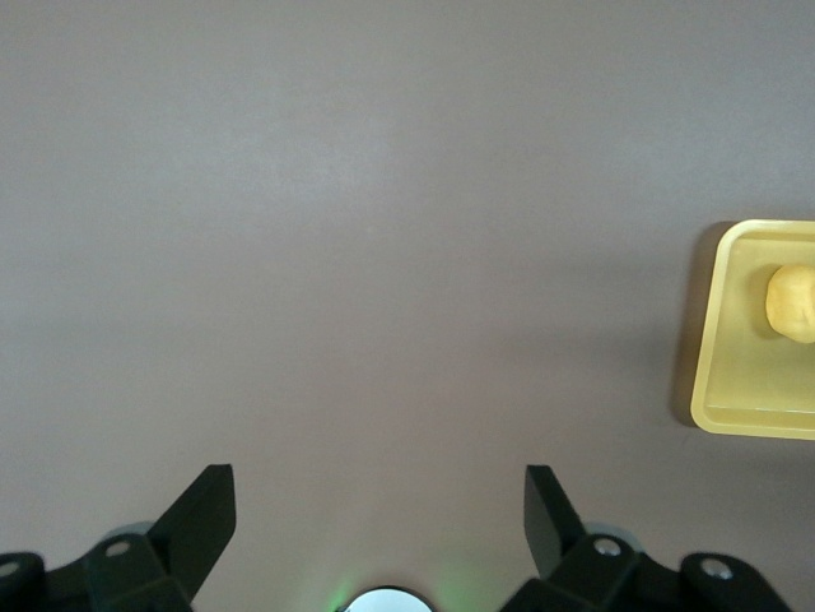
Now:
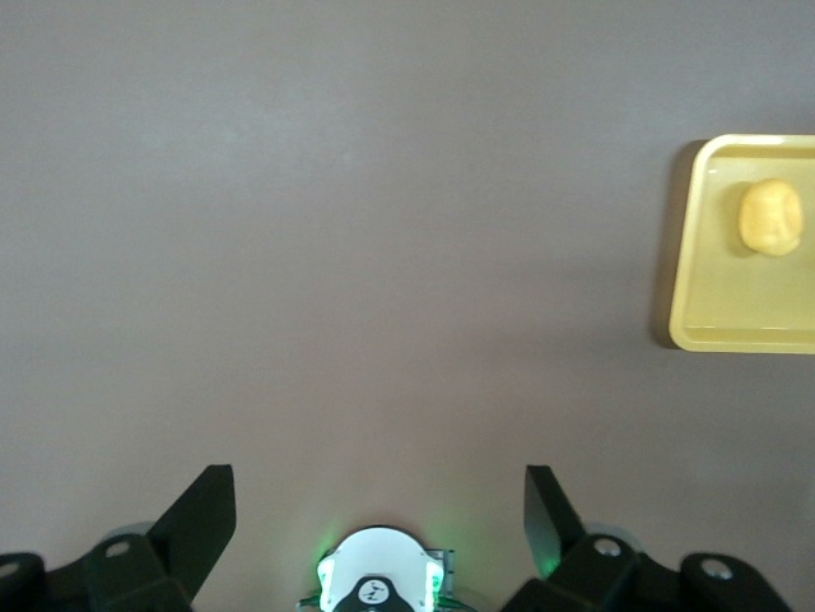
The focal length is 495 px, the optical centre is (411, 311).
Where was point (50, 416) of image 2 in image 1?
[80, 460]
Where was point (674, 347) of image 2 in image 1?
[694, 426]
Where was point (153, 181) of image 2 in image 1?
[187, 246]
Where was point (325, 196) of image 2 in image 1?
[349, 266]
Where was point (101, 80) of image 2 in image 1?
[143, 152]
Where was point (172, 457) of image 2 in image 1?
hidden
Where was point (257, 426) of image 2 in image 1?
[276, 481]
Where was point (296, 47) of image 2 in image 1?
[326, 125]
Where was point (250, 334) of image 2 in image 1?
[272, 393]
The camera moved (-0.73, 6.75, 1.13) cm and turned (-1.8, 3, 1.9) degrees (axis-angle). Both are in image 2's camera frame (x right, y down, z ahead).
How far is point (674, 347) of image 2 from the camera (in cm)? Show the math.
Match in image 1: (694, 426)
Lens distortion: small
With the camera's turn undone = (694, 426) rotated by (1.8, -3, -1.9) degrees = (662, 398)
Parallax in y = 398 - 347 = 51 px
Pixels from centre = 398 - 311 = 87 px
Depth = (focal length * move down - pixels from centre * move ahead) / parallax = (495 * 6.75 - 87 * 1.13) / 51 = (3341.25 - 98.31) / 51 = 3242.94 / 51 = 63.6 cm
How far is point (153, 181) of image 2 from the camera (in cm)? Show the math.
Match in image 1: (187, 246)
Lens distortion: small
With the camera's turn undone = (187, 246) rotated by (1.8, -3, -1.9) degrees = (152, 236)
Parallax in y = 236 - 181 = 55 px
Pixels from centre = 236 - 311 = -75 px
Depth = (focal length * move down - pixels from centre * move ahead) / parallax = (495 * 6.75 - (-75) * 1.13) / 55 = (3341.25 - (-84.75)) / 55 = 3426 / 55 = 62.3 cm
